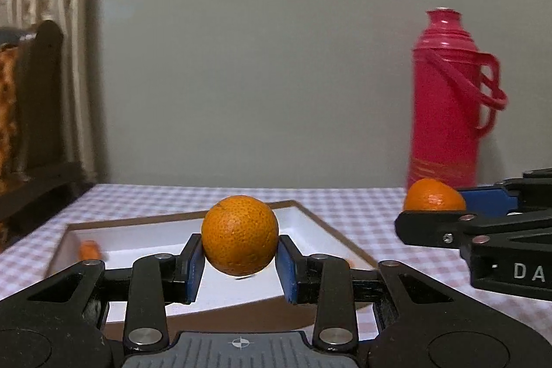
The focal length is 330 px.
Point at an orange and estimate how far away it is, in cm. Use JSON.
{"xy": [239, 235], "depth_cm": 13.3}
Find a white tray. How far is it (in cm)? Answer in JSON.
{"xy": [308, 222], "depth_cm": 43.5}
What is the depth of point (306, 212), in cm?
44.6
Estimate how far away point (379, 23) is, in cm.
60.5
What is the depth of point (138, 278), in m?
0.088
